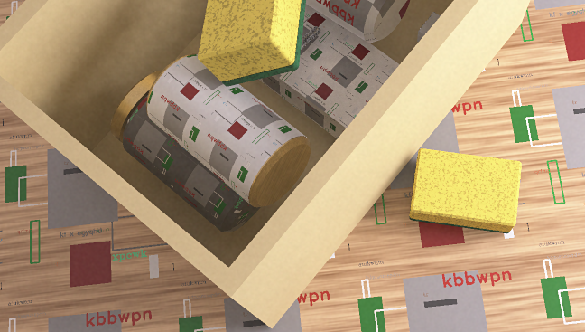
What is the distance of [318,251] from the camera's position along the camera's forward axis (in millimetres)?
675

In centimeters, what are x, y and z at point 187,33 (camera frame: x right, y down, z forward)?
(-10.3, -13.0, 79.9)

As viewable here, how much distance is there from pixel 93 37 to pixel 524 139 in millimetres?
400

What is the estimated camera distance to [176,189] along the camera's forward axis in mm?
692

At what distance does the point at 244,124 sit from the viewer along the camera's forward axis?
0.596 meters

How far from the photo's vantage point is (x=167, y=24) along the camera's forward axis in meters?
0.758

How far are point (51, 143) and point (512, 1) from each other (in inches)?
15.20

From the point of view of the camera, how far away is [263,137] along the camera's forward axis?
1.934 ft

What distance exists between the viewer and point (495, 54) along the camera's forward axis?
782 millimetres

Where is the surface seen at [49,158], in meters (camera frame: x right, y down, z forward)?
(-0.238, -0.007, 0.799)

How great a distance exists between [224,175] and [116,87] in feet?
0.666

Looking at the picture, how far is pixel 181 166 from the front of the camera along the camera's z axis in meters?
0.676

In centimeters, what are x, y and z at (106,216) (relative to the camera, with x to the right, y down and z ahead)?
(-17.7, 4.8, 77.6)

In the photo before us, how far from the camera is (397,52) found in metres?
0.792

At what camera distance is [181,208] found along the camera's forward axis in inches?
30.24

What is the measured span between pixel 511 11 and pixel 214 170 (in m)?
0.297
